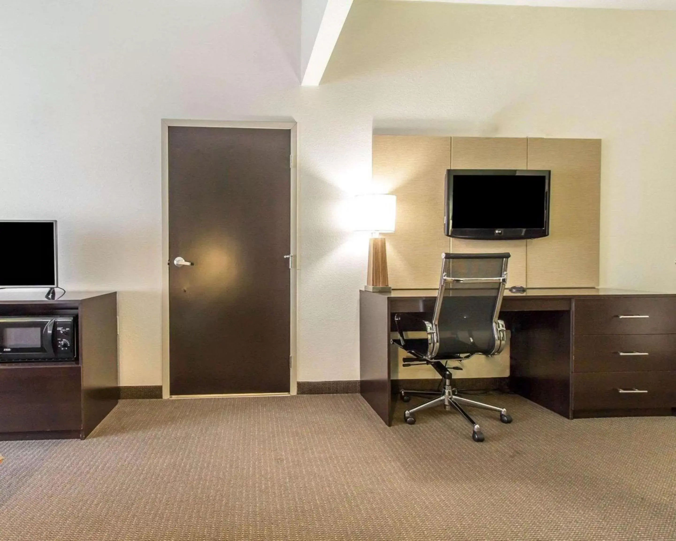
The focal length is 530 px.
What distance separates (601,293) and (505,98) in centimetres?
162

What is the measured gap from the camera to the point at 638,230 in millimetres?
4148

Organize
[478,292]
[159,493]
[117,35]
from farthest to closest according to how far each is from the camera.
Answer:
[117,35], [478,292], [159,493]

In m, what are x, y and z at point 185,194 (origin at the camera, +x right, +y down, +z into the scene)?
(-1.10, -0.54, 3.83)

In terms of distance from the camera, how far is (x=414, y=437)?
9.88 ft

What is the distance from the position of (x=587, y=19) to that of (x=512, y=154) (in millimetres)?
1210

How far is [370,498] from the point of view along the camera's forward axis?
7.38ft

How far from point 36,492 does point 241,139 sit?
2541 mm

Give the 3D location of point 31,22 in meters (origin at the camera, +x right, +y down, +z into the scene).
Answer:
(-2.09, -1.69, 3.64)

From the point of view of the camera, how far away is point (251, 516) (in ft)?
6.85

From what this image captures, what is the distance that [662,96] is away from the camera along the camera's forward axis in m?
4.16

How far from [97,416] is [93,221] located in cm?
135

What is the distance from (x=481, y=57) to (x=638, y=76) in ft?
4.12

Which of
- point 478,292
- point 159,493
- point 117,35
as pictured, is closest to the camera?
point 159,493

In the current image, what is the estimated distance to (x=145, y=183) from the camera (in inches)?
149

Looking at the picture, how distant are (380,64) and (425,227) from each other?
4.06ft

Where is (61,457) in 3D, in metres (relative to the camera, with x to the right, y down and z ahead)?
(-1.41, 0.96, 2.74)

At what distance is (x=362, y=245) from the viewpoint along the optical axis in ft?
13.0

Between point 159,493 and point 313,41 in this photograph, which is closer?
point 159,493

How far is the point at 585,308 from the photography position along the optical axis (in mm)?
3334

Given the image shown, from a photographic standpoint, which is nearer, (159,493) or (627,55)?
(159,493)

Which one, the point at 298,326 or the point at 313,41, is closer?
the point at 313,41

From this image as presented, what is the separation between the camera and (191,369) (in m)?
3.87
